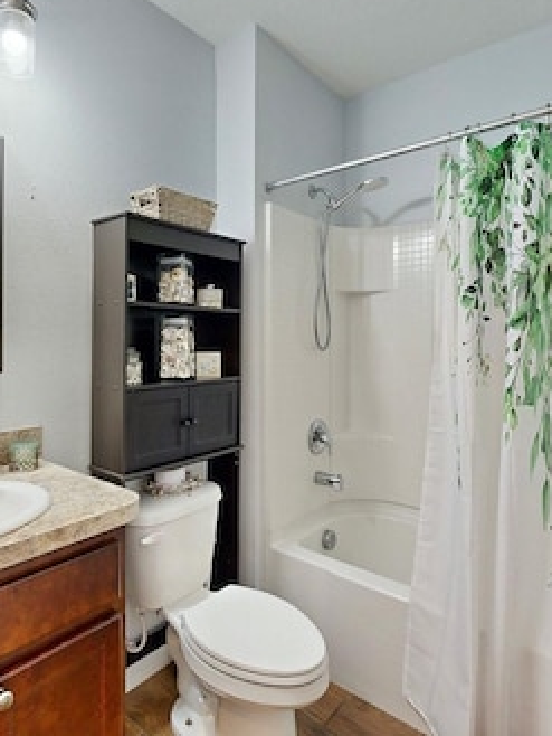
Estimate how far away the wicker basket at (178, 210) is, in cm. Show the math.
Endpoints: (130, 194), (215, 217)
Real size ≈ 30.4 cm
Size in pixels = √((215 - 130)² + (217 - 194)²) = 88 px
Focal length ≈ 500 px
Distance = focal length · real size / size in pixels = 500 · 30.4 / 88 = 172.7 cm
